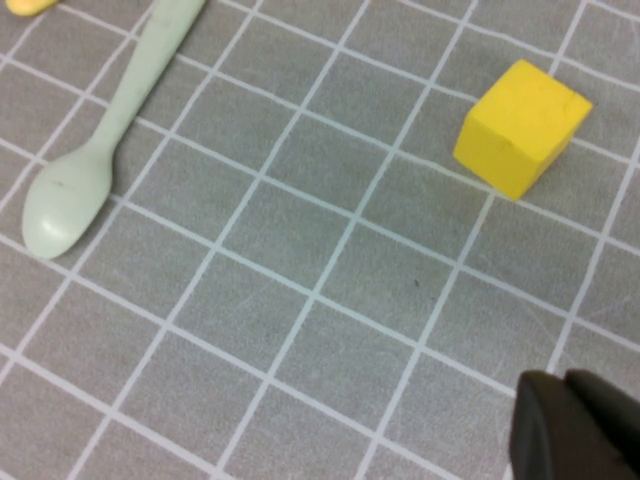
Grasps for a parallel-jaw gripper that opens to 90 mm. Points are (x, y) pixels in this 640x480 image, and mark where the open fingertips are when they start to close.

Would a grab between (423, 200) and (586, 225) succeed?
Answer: No

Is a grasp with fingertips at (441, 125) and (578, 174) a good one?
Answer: Yes

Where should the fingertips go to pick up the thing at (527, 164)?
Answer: [[458, 107], [569, 183]]

